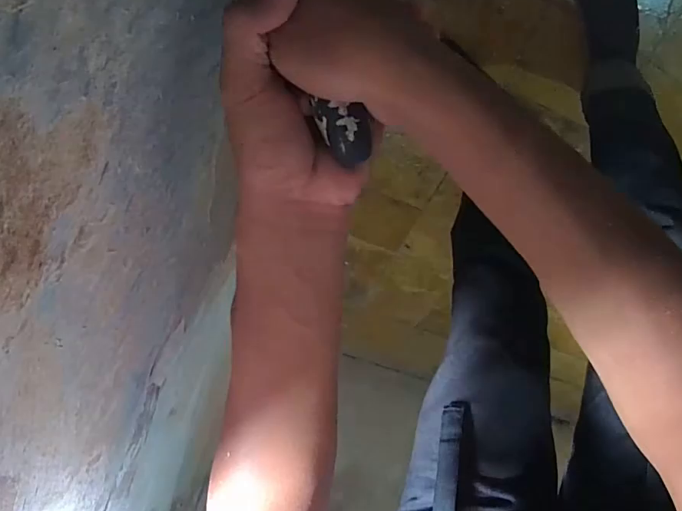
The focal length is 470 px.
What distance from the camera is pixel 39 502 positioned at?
0.655ft

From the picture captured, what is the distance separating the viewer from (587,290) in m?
0.18

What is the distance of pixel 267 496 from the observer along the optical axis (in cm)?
26.0

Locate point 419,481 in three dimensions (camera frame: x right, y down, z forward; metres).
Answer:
(0.090, 0.245, 0.470)

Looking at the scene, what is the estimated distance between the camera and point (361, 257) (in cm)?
134.8

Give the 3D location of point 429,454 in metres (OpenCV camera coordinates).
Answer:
(0.099, 0.215, 0.477)

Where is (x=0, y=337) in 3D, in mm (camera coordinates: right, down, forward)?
(-128, 29, 142)

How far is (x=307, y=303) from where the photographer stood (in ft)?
0.80

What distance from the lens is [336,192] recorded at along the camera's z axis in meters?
0.23

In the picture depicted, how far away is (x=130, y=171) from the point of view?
0.23 m

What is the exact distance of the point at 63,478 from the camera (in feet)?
0.76

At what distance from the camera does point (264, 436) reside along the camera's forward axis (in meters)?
0.26
